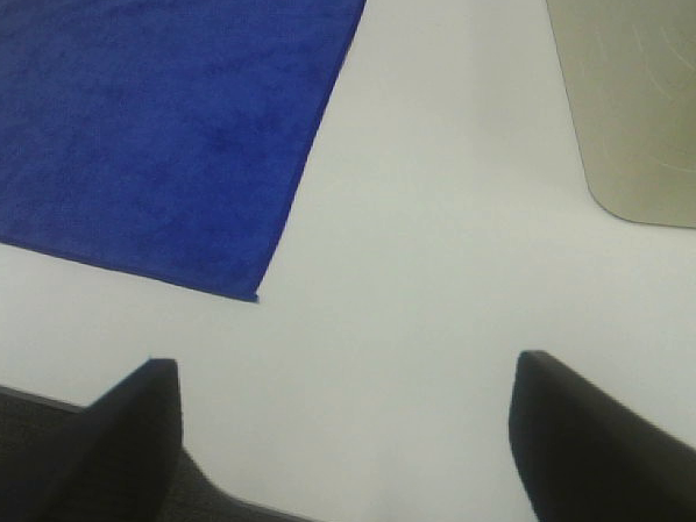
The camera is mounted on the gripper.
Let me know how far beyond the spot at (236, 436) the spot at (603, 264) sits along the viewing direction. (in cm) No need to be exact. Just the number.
7

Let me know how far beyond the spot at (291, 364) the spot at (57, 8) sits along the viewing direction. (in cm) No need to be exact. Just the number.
16

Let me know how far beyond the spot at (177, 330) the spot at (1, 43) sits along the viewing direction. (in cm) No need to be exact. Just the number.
12

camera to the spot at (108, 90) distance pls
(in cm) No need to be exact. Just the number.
46

